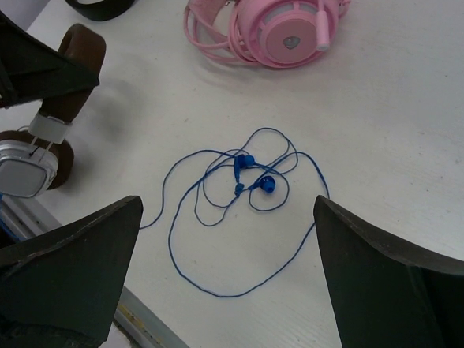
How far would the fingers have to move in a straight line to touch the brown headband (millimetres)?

About 261 millimetres

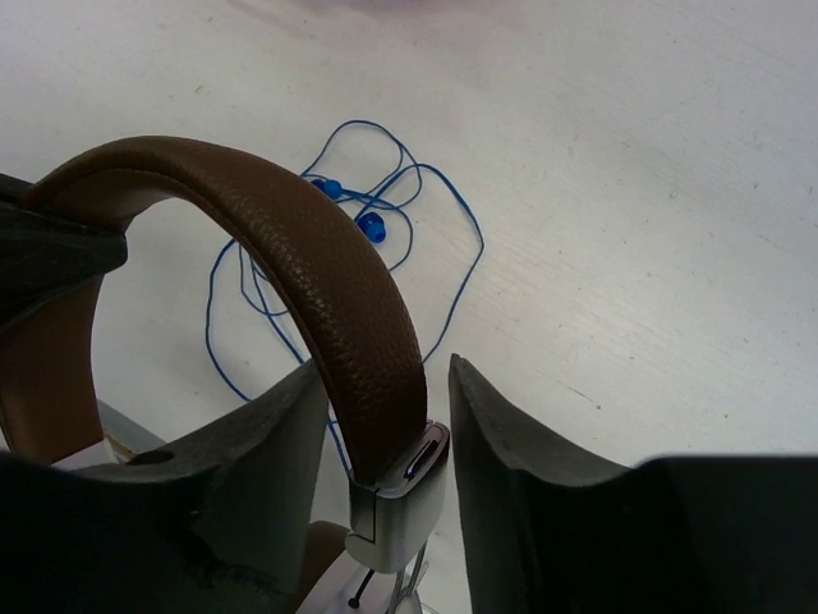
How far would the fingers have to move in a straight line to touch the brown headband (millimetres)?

About 51 millimetres

